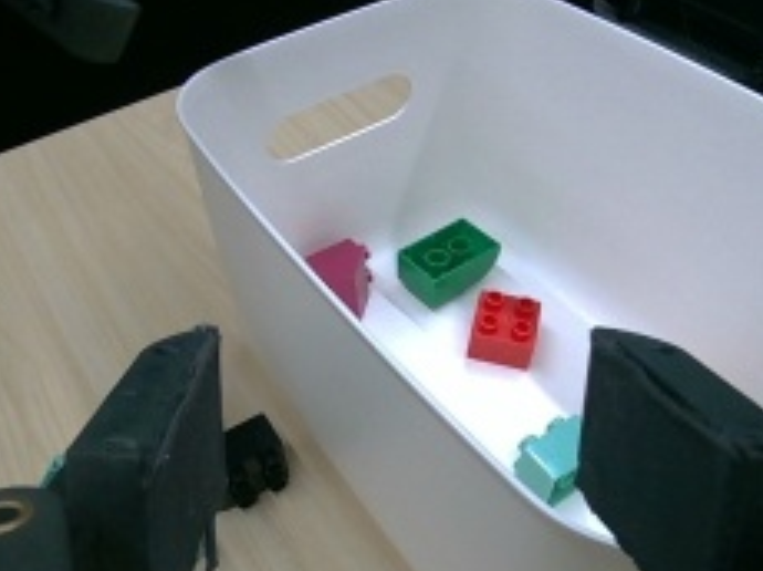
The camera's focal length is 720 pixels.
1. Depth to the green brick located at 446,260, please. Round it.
15 inches
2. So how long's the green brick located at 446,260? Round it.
2 inches
